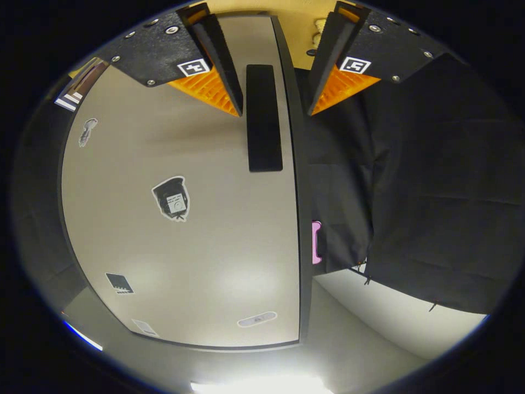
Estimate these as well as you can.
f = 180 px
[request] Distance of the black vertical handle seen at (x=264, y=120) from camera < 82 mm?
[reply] No
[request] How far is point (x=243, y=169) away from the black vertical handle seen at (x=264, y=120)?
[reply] 62 mm
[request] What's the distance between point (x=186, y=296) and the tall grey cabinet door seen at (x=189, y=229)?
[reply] 111 mm
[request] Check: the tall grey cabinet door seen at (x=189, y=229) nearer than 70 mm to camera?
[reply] No
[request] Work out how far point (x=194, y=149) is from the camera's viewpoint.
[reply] 167 mm
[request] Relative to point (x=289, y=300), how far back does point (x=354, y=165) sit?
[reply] 629 mm
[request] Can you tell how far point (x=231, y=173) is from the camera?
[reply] 177 mm
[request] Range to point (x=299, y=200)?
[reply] 190 mm
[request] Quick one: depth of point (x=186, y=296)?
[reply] 183 mm
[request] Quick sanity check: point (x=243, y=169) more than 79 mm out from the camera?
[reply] Yes
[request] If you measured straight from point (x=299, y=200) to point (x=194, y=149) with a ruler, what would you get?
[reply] 127 mm
